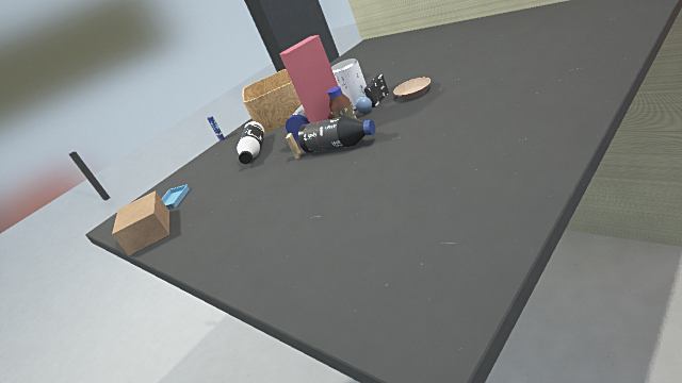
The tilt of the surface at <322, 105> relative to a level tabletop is 90°.
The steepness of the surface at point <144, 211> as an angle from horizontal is 1°.
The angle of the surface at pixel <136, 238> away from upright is 0°.
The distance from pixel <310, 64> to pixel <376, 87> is 20 centimeters.
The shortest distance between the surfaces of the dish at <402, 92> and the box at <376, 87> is 4 centimeters.
